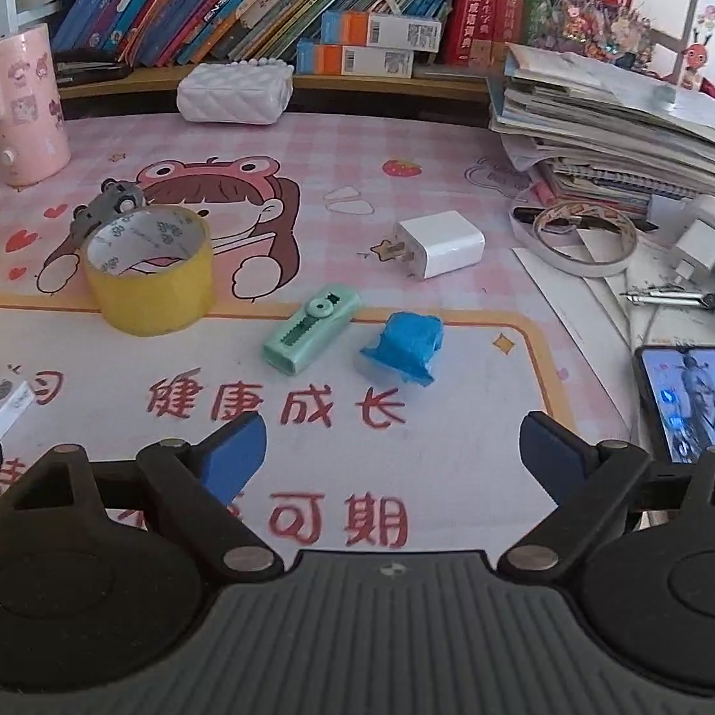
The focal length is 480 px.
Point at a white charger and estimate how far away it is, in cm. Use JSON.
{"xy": [440, 244], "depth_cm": 32.7}
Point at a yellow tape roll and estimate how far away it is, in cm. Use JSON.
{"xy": [149, 278], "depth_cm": 25.4}
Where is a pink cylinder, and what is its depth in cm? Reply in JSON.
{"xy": [26, 105], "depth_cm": 35.8}
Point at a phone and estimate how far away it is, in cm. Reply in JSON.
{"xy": [701, 401], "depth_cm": 24.8}
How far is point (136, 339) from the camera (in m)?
0.272
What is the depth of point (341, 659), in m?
0.039
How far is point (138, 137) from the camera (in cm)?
49.7
